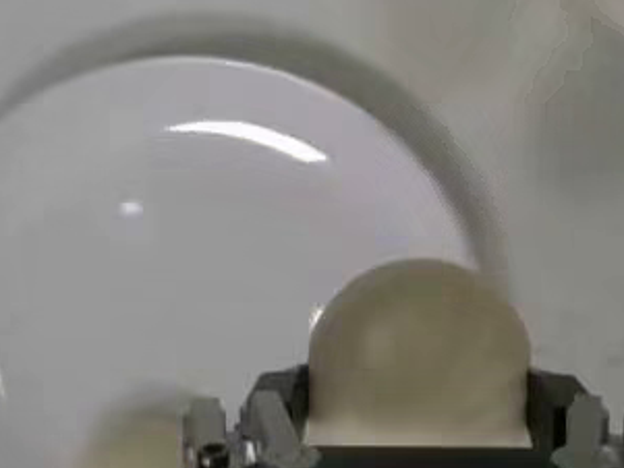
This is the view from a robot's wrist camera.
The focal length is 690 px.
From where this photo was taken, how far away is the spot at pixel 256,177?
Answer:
Approximately 38.4 cm.
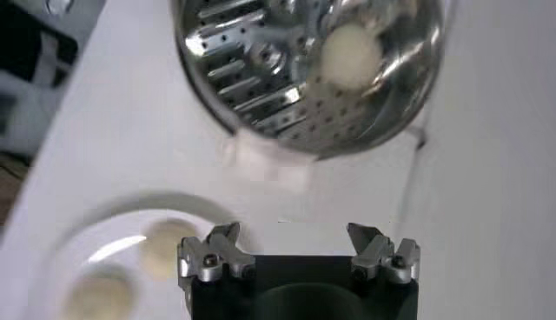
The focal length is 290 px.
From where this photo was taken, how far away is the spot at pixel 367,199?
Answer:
Approximately 52.3 cm.
